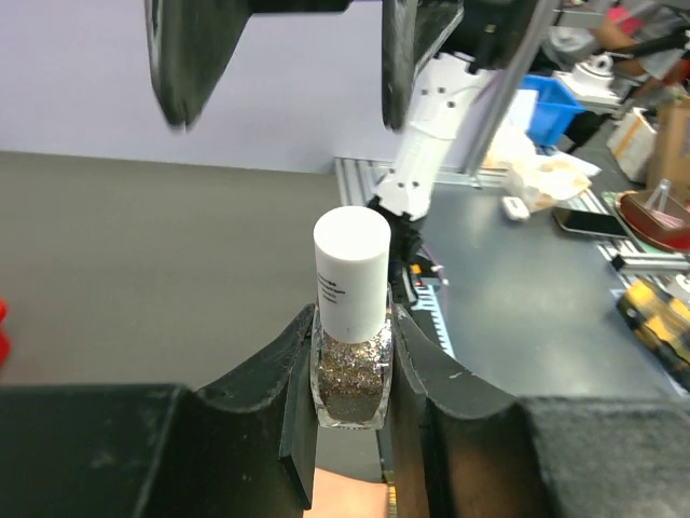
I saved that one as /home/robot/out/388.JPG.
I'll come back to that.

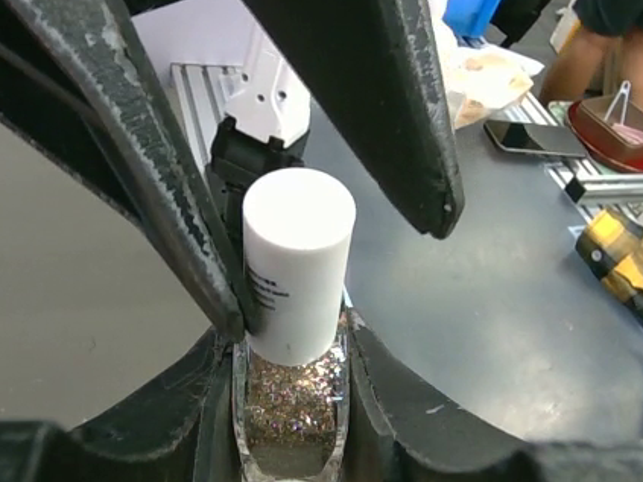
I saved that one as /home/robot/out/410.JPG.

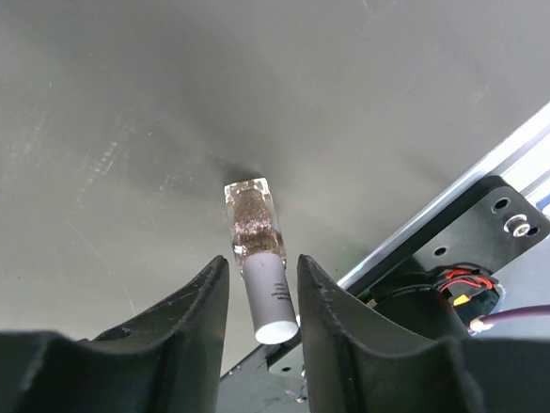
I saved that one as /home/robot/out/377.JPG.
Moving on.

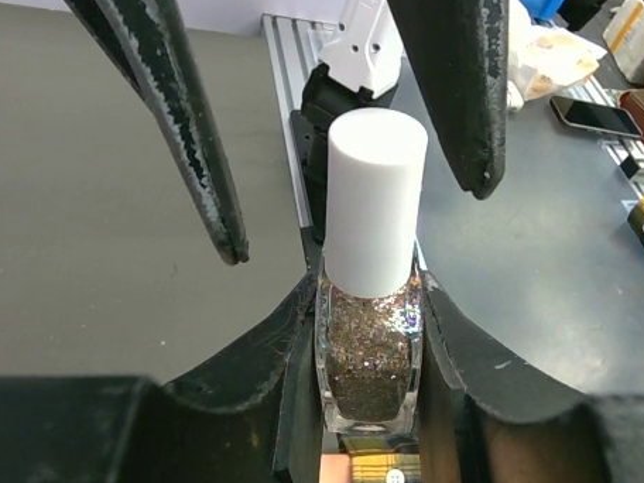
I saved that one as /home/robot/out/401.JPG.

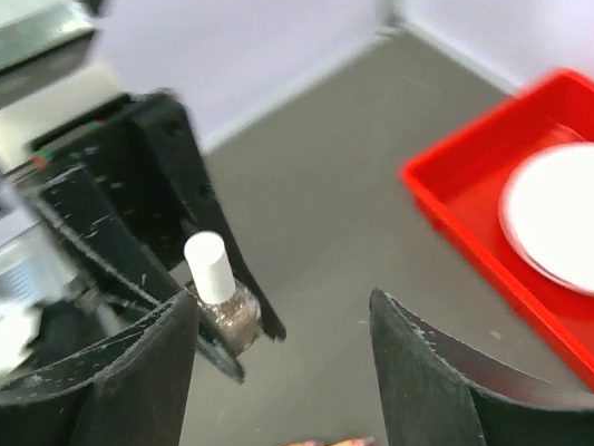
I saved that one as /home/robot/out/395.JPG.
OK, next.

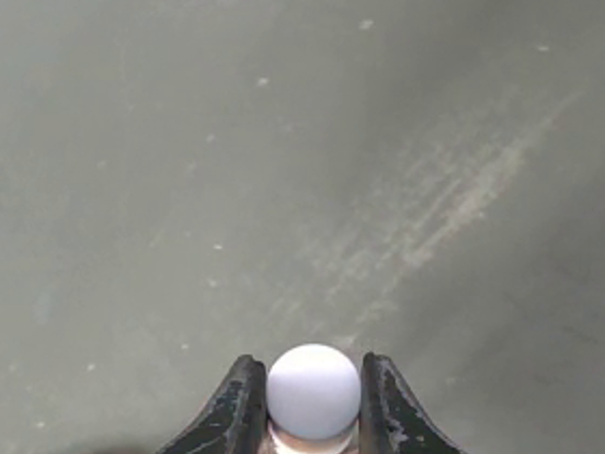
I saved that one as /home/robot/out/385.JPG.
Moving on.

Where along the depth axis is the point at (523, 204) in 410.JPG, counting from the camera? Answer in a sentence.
It's about 80.5 centimetres away.

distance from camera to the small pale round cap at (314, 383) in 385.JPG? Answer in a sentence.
The camera is 13.2 centimetres from the small pale round cap at (314, 383) in 385.JPG.

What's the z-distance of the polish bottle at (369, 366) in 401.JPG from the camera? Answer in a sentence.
I'd estimate 10.0 centimetres.

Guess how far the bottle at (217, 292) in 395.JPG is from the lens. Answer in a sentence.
It's 18.2 centimetres away.

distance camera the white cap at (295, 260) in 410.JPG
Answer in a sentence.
That's 7.8 centimetres.

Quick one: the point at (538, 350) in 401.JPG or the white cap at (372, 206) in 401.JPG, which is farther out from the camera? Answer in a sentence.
That would be the point at (538, 350) in 401.JPG.

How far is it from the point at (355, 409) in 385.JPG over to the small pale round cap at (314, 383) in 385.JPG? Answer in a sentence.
My estimate is 0.8 centimetres.

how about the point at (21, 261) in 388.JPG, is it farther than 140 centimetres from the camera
no

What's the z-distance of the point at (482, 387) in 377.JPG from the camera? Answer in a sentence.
I'd estimate 3.1 centimetres.

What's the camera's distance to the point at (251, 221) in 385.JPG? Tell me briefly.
Estimated at 20.3 centimetres.

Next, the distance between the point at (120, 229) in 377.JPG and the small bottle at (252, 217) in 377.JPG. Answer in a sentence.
That's roughly 6.7 centimetres.

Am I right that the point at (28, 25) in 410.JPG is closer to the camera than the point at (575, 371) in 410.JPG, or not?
yes

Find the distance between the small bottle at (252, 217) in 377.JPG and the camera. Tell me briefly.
Somewhere near 14.8 centimetres.

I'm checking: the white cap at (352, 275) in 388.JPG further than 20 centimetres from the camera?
no

